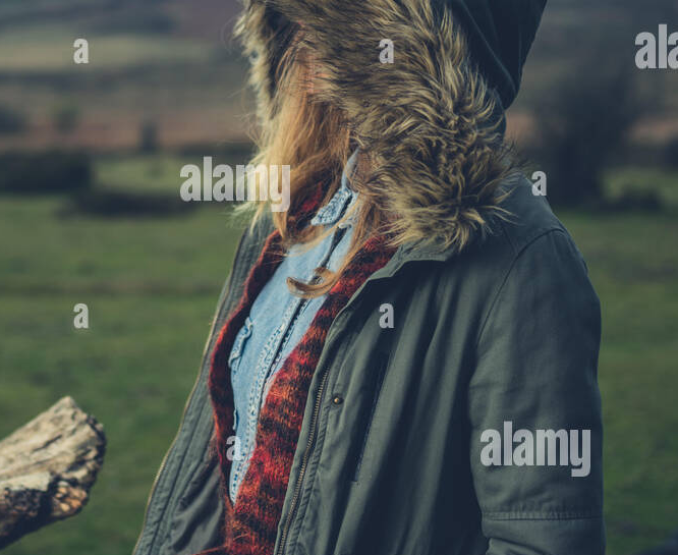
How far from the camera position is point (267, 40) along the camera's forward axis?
2.75 m

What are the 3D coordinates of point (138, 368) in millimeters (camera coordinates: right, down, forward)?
(-2150, 974, 9698)

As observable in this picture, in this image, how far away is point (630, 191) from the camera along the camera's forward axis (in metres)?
23.2

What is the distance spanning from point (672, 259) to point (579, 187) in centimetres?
684

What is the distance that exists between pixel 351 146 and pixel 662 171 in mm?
30022

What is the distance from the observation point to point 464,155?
1944mm

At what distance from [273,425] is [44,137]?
36.1m

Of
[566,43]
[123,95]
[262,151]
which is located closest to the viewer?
[262,151]

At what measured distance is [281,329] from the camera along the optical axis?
2.19 m

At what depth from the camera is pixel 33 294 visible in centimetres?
1333

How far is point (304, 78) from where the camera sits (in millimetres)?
2410

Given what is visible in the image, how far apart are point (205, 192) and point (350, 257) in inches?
863

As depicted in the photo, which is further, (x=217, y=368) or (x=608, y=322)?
(x=608, y=322)

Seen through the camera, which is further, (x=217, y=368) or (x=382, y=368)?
(x=217, y=368)

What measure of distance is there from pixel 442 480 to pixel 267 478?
1.29 feet

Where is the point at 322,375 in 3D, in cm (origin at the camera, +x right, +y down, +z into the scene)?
(-4, 20, 193)

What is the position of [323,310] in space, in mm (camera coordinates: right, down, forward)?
(-37, 71, 2035)

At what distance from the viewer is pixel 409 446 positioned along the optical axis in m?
1.90

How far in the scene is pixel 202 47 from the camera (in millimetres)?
55390

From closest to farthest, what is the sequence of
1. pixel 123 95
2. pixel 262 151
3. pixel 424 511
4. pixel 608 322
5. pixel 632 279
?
1. pixel 424 511
2. pixel 262 151
3. pixel 608 322
4. pixel 632 279
5. pixel 123 95

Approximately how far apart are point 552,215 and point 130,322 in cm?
1023

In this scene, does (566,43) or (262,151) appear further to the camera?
(566,43)

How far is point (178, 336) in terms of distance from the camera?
10945 mm
